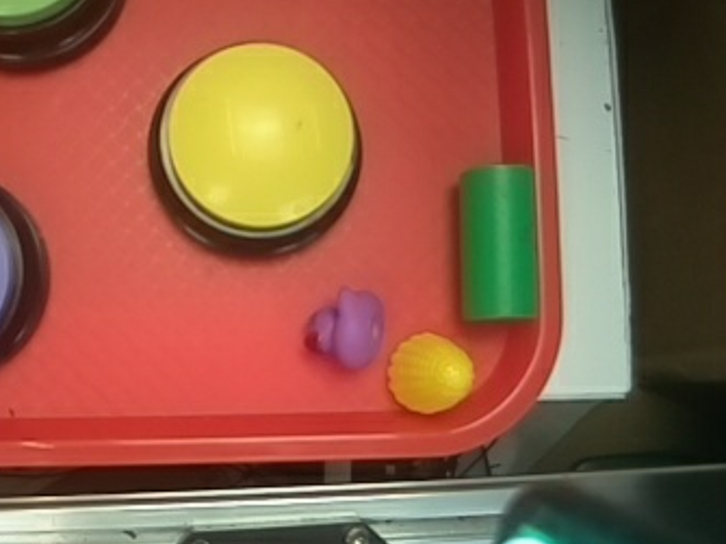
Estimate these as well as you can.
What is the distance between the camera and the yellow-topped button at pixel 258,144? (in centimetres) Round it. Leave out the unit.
27
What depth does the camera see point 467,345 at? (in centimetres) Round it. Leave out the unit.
31
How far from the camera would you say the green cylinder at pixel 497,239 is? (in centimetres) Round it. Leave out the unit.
30
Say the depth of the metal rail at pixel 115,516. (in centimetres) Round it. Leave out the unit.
27
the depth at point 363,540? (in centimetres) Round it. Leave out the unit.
26
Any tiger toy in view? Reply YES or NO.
NO.
